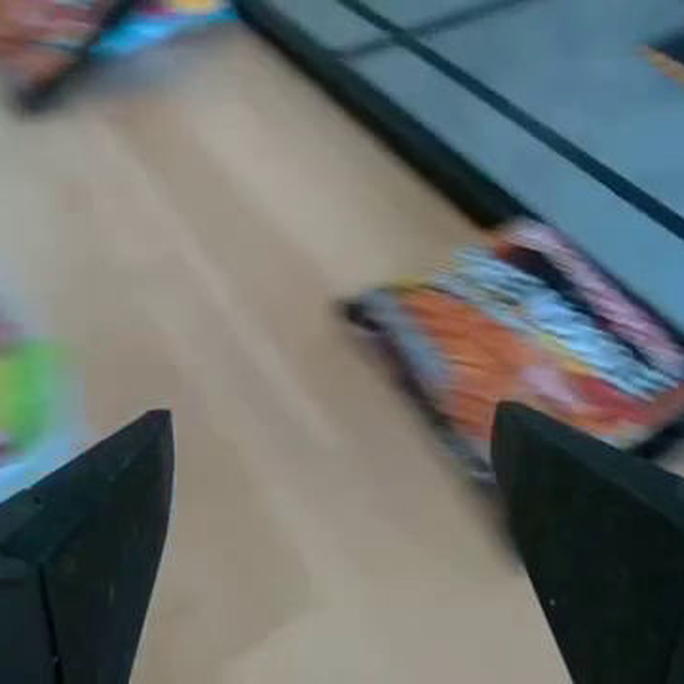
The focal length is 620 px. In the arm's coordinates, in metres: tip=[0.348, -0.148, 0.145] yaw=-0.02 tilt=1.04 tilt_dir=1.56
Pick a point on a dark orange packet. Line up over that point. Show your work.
Dark orange packet: pixel (553, 352)
Spot straight below the gripper: (299, 654)
Offset right in the picture ~ 0.113 m
Offset up in the picture ~ 0.112 m
Picture right, in the arm's axes = (cos(yaw), sin(yaw)) = (cos(-0.02), sin(-0.02)) = (1.000, -0.020)
Picture up, in the arm's axes = (-sin(yaw), cos(yaw)) = (0.020, 1.000)
Move = offset right * picture right + offset up * picture up = 0.113 * (1.000, -0.020) + 0.112 * (0.020, 1.000) = (0.115, 0.110) m
Goal = tip + move = (0.348, -0.148) + (0.115, 0.110) = (0.463, -0.038) m
Length of the move = sqrt(0.115**2 + 0.110**2) = 0.159 m
Lined up already (within 0.02 m)? 0.159 >= 0.02, so no
